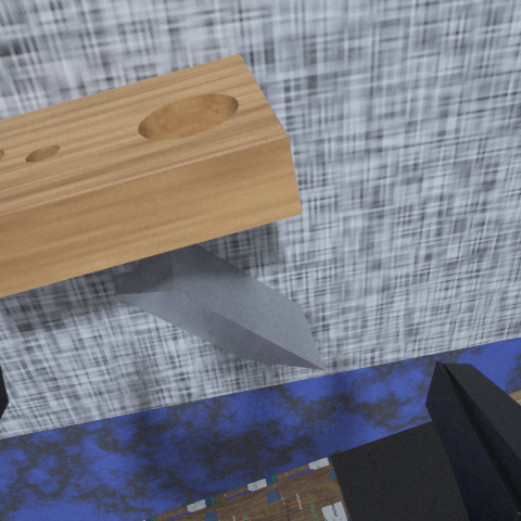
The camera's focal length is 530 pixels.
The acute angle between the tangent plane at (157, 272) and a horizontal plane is 90°.
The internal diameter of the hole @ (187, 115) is 28mm.
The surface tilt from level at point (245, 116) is 90°.
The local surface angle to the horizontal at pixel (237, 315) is 90°.
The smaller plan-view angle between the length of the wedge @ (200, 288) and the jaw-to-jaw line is 38°.
